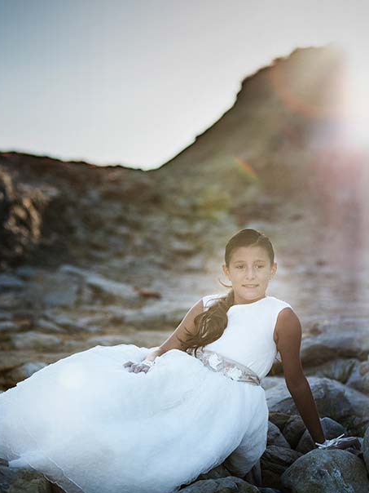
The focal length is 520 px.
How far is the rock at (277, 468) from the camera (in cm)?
289.8
